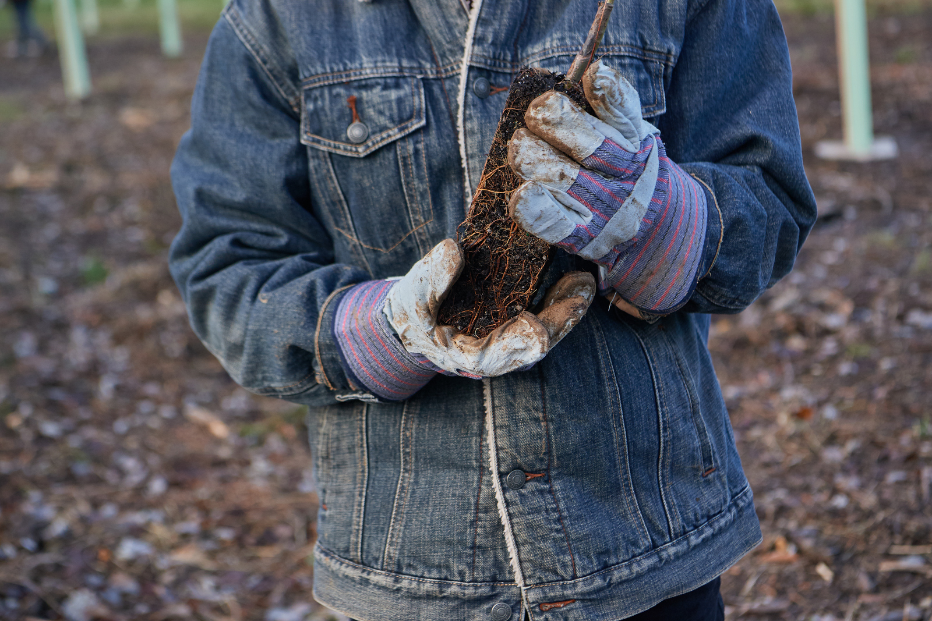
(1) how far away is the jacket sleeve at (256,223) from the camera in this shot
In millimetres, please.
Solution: Estimated at 1139 mm.
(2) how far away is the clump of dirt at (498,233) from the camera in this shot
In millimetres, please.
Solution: Estimated at 1062 mm.
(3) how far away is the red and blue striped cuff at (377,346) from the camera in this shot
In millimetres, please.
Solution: Estimated at 1063 mm.
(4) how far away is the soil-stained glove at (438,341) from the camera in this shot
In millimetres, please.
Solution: Estimated at 1030 mm.
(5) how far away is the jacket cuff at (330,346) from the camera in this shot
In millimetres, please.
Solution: Estimated at 1089 mm.
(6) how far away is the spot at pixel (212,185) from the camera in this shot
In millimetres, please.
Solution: Estimated at 1137 mm.
